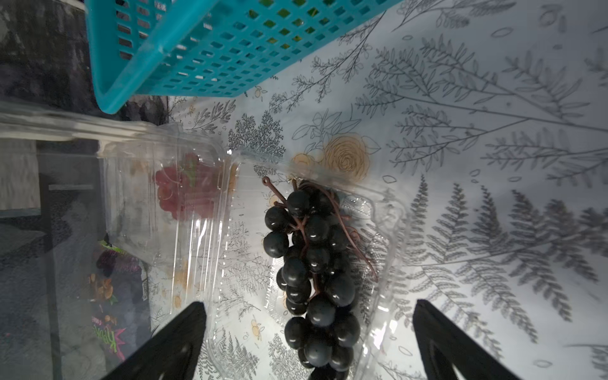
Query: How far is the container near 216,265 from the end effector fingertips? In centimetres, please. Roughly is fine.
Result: 21 cm.
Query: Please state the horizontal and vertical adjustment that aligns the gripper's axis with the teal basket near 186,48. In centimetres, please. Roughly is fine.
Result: Left: 7 cm, up: 10 cm.
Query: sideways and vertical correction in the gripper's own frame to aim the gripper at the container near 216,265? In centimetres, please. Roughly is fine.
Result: Left: 12 cm, down: 11 cm.
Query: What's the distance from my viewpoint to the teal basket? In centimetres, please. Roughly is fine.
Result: 12 cm.
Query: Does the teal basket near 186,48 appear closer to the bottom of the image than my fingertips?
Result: No.
